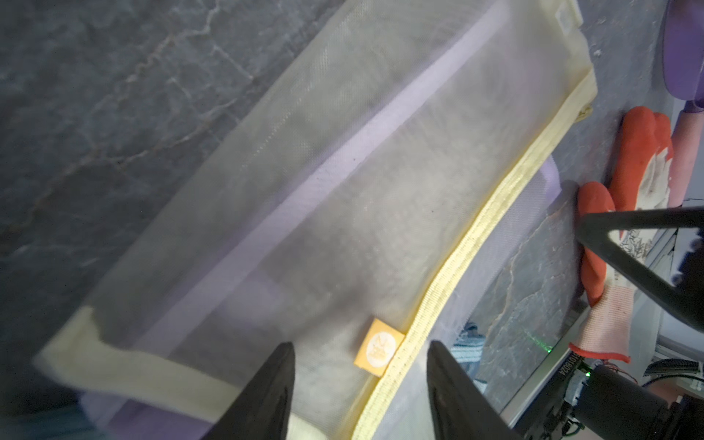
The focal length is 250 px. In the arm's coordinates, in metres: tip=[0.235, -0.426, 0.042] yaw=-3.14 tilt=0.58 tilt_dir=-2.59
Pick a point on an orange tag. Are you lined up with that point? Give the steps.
Orange tag: at (379, 348)
Going straight down, the gripper lands at: (330, 323)
Error right in the picture ≈ 0.026 m
Error up in the picture ≈ -0.020 m
Picture right, in the arm's axes = (cos(yaw), sin(yaw)) = (cos(-3.14), sin(-3.14)) = (-1.000, -0.002)
Picture up, in the arm's axes = (-sin(yaw), cos(yaw)) = (0.002, -1.000)
Move = error right * picture right + error up * picture up = 0.026 * (-1.000, -0.002) + (-0.020) * (0.002, -1.000) = (-0.026, 0.020) m
Goal = tip + move = (0.235, -0.426) + (-0.026, 0.020) = (0.209, -0.406) m
Length of the move = sqrt((-0.026)^2 + 0.020^2) = 0.033 m
Lined up (within 0.02 m)? 0.033 >= 0.02, so no
